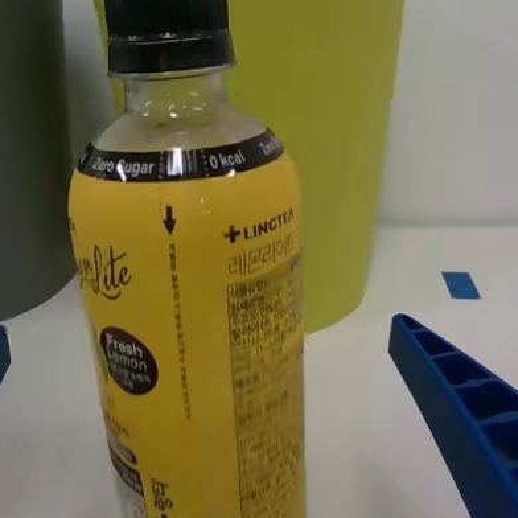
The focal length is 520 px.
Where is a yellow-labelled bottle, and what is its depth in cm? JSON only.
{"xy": [188, 246], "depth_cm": 11.4}
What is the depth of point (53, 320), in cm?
36.8
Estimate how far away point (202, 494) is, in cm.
13.8
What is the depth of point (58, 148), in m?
0.384
